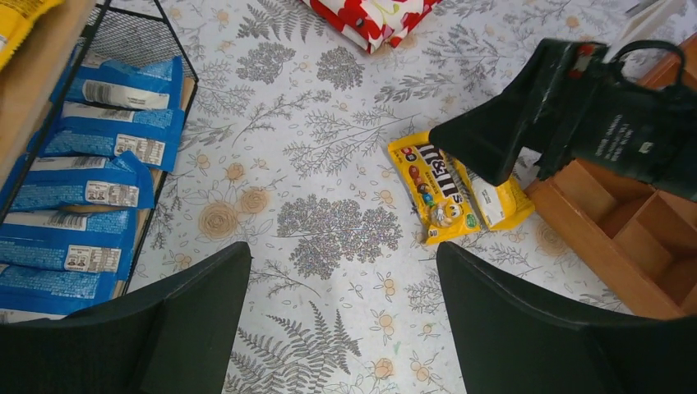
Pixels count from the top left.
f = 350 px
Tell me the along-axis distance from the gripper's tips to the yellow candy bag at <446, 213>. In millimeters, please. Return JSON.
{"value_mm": 145}
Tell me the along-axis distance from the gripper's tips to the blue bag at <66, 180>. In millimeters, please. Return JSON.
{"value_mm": 135}
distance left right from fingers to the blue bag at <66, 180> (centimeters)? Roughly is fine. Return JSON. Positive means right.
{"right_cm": -26}
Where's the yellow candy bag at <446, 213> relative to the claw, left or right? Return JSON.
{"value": "right"}
